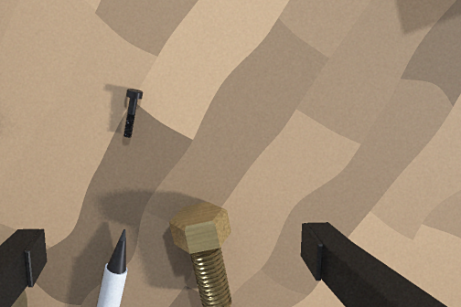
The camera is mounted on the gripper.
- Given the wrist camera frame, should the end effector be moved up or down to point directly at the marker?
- Down
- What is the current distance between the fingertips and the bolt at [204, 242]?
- 6.1 centimeters
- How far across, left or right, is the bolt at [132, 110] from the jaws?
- 1.9 centimeters to the left
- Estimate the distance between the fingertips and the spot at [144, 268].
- 9.6 centimeters
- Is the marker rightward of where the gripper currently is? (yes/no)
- No
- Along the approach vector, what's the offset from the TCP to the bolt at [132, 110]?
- 6.8 centimeters
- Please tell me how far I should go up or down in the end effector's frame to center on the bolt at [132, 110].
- 3.5 centimeters up
